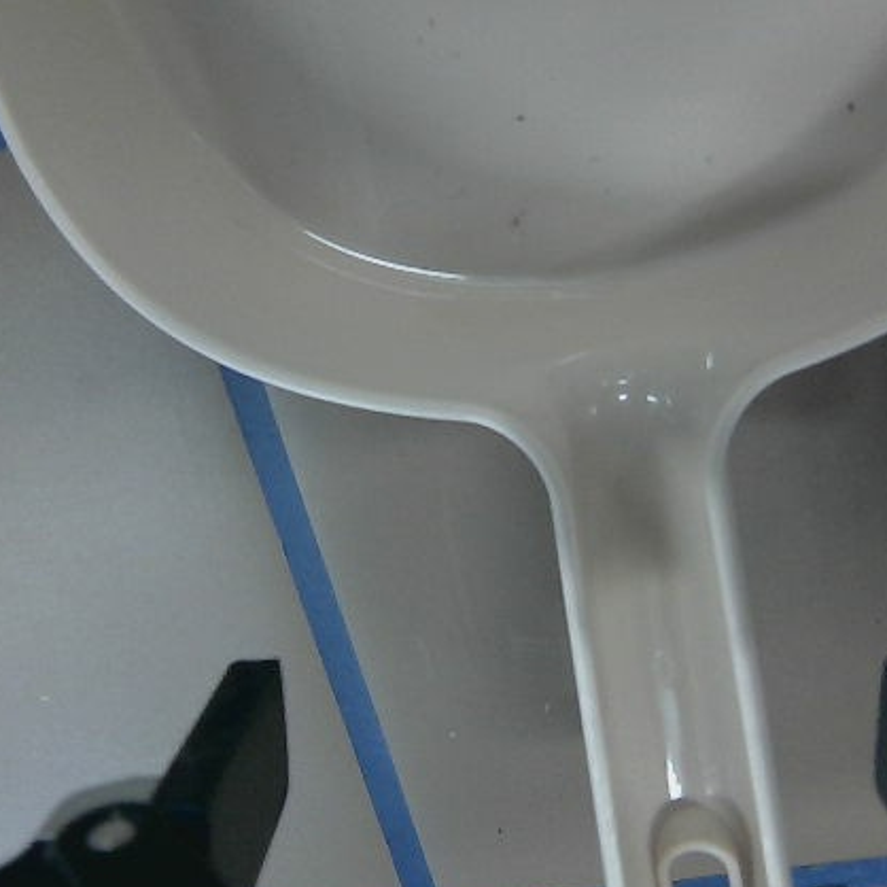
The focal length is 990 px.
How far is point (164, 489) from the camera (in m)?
0.255
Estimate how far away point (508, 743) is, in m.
0.263
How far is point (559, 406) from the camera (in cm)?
19.5
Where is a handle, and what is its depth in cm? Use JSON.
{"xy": [661, 644], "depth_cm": 19.0}
